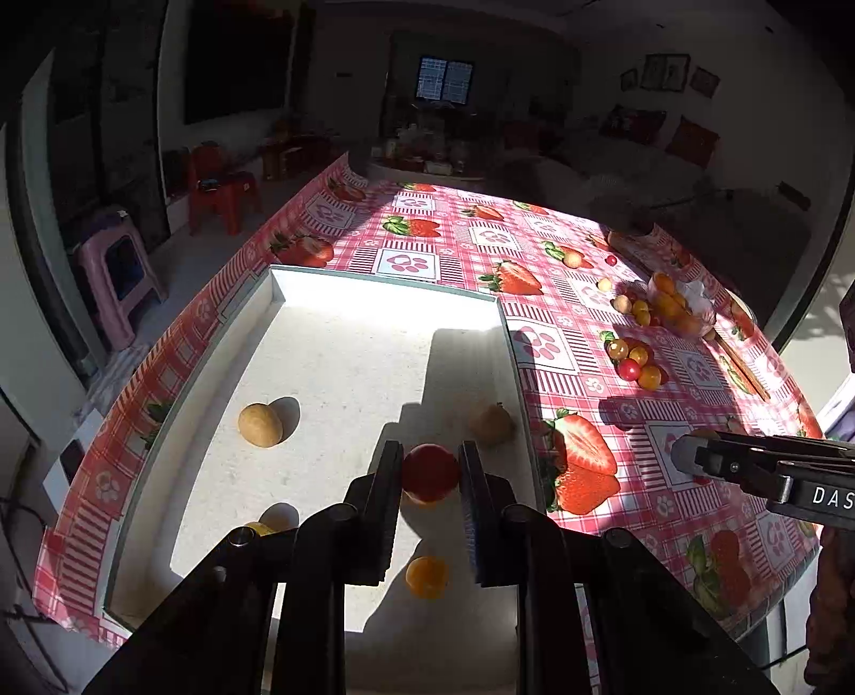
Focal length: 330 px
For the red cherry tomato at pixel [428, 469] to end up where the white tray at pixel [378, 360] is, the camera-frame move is 3.8 centimeters left, 3.9 centimeters up and 13.4 centimeters forward.
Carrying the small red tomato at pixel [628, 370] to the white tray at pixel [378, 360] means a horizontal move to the left in the frame.
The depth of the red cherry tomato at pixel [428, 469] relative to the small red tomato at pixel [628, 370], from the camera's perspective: closer.
